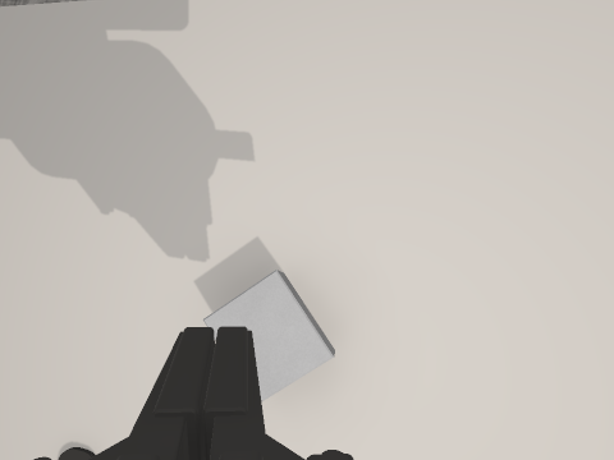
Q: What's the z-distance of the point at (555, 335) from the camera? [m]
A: 0.161 meters.
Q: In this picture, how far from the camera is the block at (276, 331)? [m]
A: 0.149 meters.
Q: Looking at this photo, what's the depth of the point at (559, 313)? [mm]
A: 163 millimeters.
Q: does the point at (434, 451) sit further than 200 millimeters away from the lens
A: No.
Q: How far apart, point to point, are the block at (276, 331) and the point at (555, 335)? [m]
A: 0.110 meters.
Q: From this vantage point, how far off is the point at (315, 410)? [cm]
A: 16.3 centimeters.
